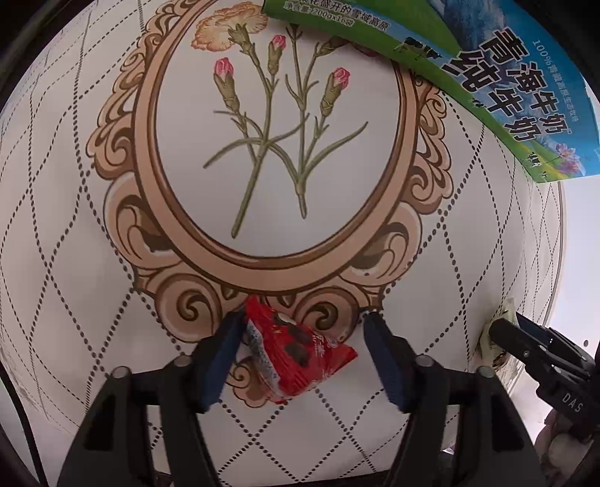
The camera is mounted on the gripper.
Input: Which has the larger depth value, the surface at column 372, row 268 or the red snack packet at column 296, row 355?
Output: The more distant is the surface at column 372, row 268.
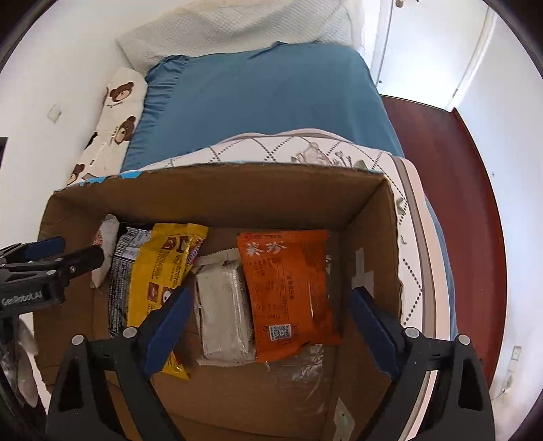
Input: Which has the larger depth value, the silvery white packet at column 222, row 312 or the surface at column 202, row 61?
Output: The more distant is the surface at column 202, row 61.
